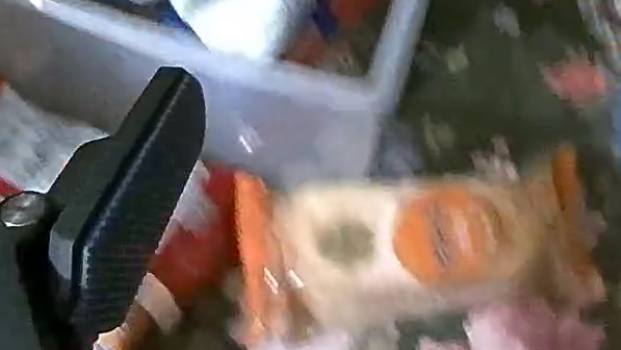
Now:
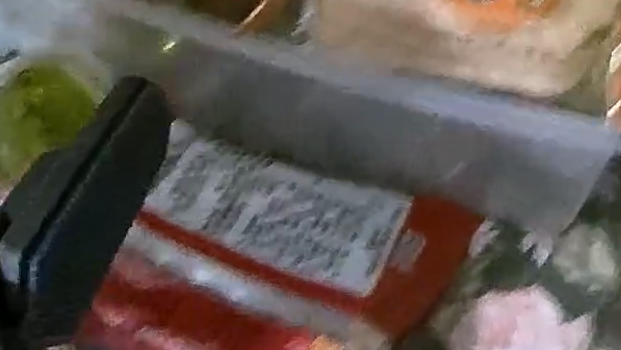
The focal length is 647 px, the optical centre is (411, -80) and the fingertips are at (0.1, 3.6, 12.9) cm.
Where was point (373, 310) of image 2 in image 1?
[164, 268]
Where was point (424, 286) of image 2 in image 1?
[213, 249]
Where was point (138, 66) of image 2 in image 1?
out of view
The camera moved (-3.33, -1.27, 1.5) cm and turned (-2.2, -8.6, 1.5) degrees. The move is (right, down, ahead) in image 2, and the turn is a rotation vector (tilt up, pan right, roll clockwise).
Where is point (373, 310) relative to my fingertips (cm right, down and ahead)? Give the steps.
In image 1: (164, 268)
Lens distortion: too large to triangulate
Depth by eye ~ 14.5 cm
Right of the camera ~ -1.0 cm
Down from the camera ~ 10.1 cm
Offset = (right, down, depth) - fingertips = (-1.0, 10.1, 14.5) - (0.1, 3.6, 12.9) = (-1.1, 6.5, 1.6) cm
Between the fingers? no
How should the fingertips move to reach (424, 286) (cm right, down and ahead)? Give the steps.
In image 1: (213, 249)
Lens distortion: too large to triangulate
Depth by eye ~ 16.2 cm
Right of the camera ~ 0.4 cm
Down from the camera ~ 10.3 cm
Offset = (right, down, depth) - fingertips = (0.4, 10.3, 16.2) - (0.1, 3.6, 12.9) = (0.3, 6.7, 3.3) cm
Between the fingers? no
